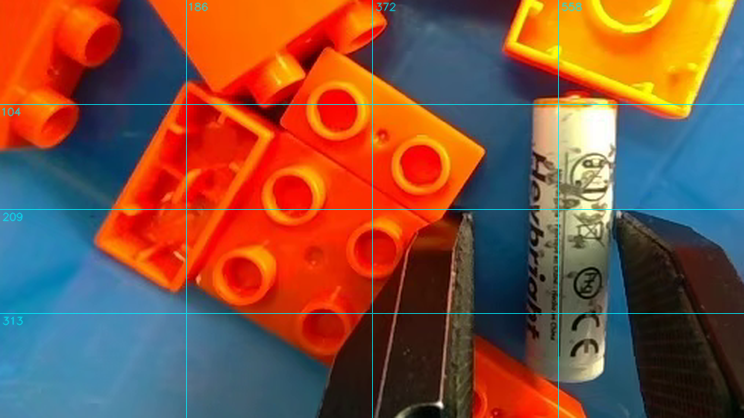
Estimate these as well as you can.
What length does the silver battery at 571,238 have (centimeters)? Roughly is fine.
5
